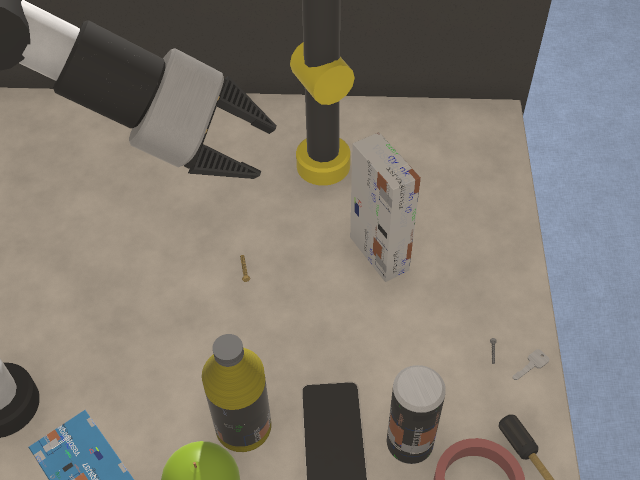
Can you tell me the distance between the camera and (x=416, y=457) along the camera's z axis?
0.871 m

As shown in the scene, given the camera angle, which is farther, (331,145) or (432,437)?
(331,145)

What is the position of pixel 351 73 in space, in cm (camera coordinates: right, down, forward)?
(4.0, -21.3, 101.9)

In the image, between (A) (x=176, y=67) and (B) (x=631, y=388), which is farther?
(B) (x=631, y=388)

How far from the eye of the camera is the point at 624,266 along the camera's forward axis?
6.554 feet

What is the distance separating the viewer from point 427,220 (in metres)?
1.111

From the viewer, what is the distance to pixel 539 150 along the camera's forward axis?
225.8cm

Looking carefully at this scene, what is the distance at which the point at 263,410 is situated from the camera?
2.811 feet

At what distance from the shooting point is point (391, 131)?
1.224 m

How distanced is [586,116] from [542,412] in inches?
63.57

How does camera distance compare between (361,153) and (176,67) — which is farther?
(361,153)

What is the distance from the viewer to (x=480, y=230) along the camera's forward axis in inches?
43.23

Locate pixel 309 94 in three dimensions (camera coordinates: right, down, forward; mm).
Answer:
(-14, -192, 1047)

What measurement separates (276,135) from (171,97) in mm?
538

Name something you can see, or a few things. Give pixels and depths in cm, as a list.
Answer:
- bottle (237, 395): 80.3 cm
- box (383, 205): 94.7 cm

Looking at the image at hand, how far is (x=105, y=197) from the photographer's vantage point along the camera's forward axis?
114.6 cm

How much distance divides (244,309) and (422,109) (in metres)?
0.456

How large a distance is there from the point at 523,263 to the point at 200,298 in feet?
1.412
